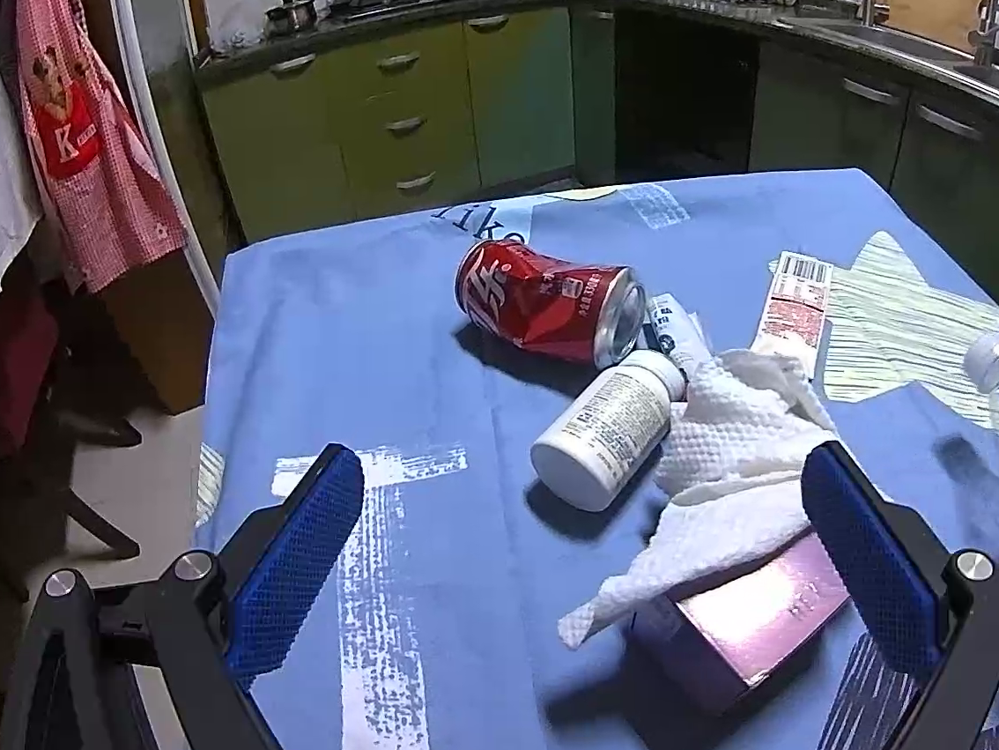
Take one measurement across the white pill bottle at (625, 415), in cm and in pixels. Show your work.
Real span ≈ 9.2 cm
Edge pixels: (554, 493), (673, 364)
Span in the image = √((673 − 554)² + (493 − 364)²) = 176 px
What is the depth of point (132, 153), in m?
0.796
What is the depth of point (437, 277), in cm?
42.1
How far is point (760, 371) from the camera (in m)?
0.222
